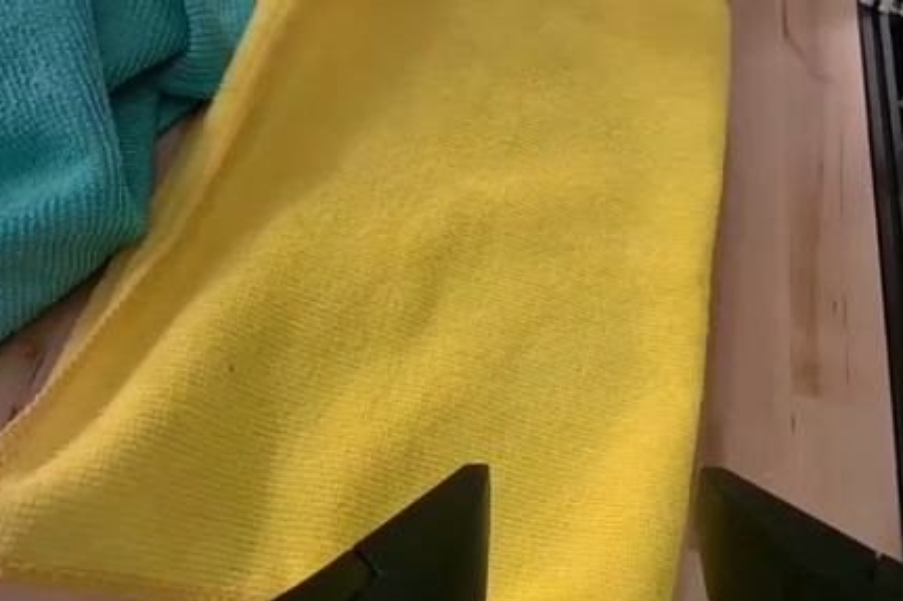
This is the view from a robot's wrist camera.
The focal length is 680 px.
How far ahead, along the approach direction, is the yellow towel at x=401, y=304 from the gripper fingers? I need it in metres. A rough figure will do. Approx. 0.11 m.
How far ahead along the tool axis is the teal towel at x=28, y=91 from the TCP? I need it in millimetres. Approx. 88 mm.
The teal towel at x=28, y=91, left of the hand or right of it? Left.
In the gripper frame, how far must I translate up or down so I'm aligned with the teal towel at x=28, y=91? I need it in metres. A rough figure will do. 0.07 m up.
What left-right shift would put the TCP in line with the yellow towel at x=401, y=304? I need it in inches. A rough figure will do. 2 in left.
